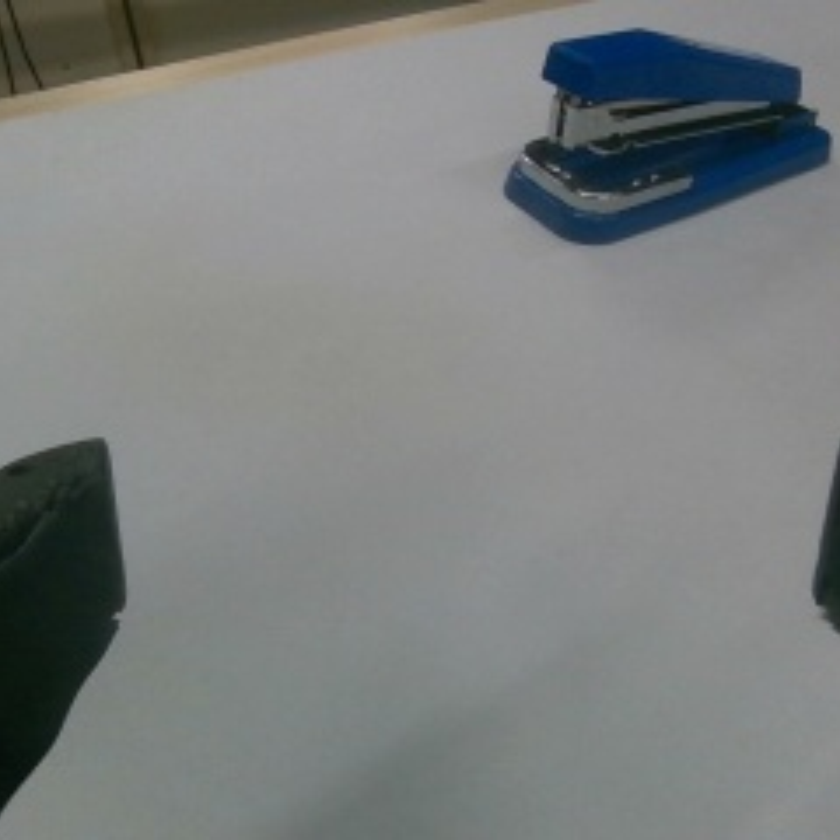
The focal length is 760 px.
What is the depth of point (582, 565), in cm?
17.4
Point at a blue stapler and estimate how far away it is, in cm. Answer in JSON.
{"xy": [684, 127], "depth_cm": 28.0}
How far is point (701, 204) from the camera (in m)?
0.28
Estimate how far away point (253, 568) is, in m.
0.17
